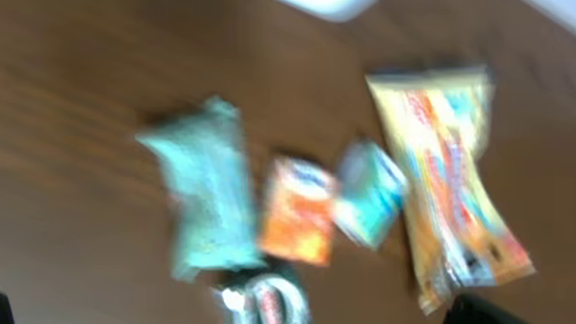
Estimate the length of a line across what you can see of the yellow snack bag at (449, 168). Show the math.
True size: about 19.3 cm
Edges: (427, 74), (477, 285)
Size in pixels = sqrt((477 - 427)^2 + (285 - 74)^2) = 217 px
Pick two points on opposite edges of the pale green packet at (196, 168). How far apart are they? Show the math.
True size: about 11.4 cm
Edges: (186, 115), (216, 268)
Size in pixels = sqrt((216 - 186)^2 + (268 - 115)^2) = 156 px
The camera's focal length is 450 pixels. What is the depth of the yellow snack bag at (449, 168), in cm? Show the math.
Depth = focal length * true size / size in pixels = 450 * 19.3 / 217 = 40.0 cm
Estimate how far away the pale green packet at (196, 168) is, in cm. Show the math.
Depth = focal length * true size / size in pixels = 450 * 11.4 / 156 = 32.9 cm
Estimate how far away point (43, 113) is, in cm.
30.1
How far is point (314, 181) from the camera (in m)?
0.36
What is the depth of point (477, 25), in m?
0.49
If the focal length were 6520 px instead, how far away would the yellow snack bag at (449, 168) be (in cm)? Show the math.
Depth = focal length * true size / size in pixels = 6520 * 19.3 / 217 = 579.9 cm
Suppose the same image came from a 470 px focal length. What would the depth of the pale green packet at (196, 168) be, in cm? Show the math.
Depth = focal length * true size / size in pixels = 470 * 11.4 / 156 = 34.3 cm
